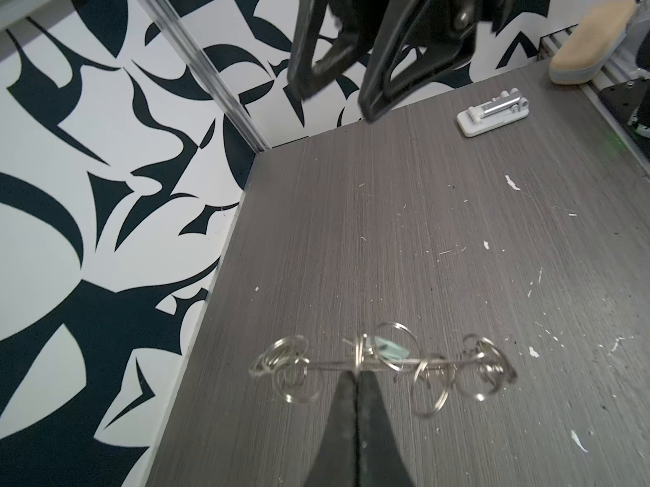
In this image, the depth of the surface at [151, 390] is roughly 0.479 m.
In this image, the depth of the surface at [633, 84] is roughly 0.363 m.
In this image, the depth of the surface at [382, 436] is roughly 0.066 m.
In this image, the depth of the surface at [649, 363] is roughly 0.233 m.
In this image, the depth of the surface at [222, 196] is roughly 0.676 m.
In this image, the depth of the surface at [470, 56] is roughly 0.135 m.
